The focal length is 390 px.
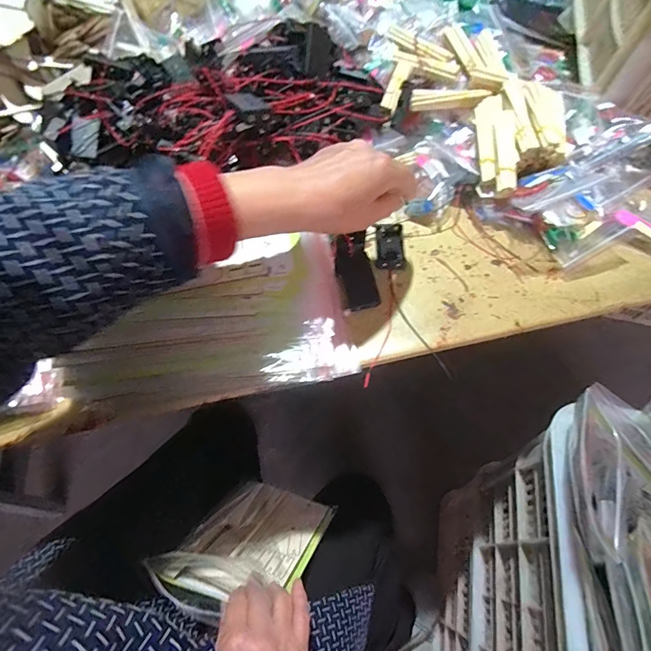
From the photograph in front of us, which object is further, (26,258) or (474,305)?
(474,305)

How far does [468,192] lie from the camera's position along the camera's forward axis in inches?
18.20

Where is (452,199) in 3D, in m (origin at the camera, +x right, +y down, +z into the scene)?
(0.149, -0.147, 0.458)

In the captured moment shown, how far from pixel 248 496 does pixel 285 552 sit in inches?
4.01

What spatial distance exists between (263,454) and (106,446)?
42.1 centimetres

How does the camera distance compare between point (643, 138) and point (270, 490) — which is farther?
point (270, 490)

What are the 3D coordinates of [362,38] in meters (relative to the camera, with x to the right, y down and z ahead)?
(0.057, -0.442, 0.605)

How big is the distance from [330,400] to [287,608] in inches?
29.00

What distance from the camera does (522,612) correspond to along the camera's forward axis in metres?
0.458

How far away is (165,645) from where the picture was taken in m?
0.233

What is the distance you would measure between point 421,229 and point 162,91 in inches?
14.31

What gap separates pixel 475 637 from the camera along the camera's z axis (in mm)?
590

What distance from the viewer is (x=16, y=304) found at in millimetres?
222

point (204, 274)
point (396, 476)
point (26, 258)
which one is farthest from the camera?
point (396, 476)

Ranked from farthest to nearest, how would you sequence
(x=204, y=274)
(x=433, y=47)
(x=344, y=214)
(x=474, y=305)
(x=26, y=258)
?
1. (x=433, y=47)
2. (x=474, y=305)
3. (x=204, y=274)
4. (x=344, y=214)
5. (x=26, y=258)

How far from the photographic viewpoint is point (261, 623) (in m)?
0.346

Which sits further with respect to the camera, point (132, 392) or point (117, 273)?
point (132, 392)

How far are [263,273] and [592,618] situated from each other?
1.356ft

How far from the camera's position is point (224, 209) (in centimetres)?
26.2

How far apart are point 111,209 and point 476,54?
0.513 m

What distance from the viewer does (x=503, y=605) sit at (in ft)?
1.744

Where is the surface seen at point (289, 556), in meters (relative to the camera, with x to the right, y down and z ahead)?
(-0.042, 0.274, 0.464)

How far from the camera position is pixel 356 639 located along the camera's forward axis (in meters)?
0.461
